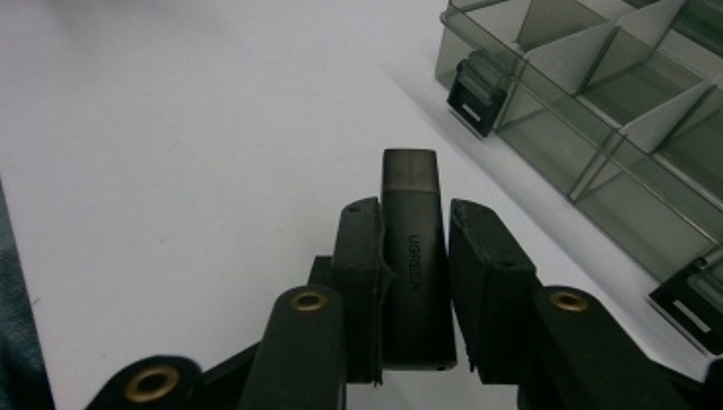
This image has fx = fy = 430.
**Does the small black adapter at pixel (414,248) or the point at (167,77) sit farther from the camera?**
the point at (167,77)

**Please determine how far apart the point at (484,87) and the small black adapter at pixel (414,248) are.**
0.114m

**Going by depth from the camera, is the point at (426,116) the nearer one relative to the point at (128,354)? Return a boolean.**
false

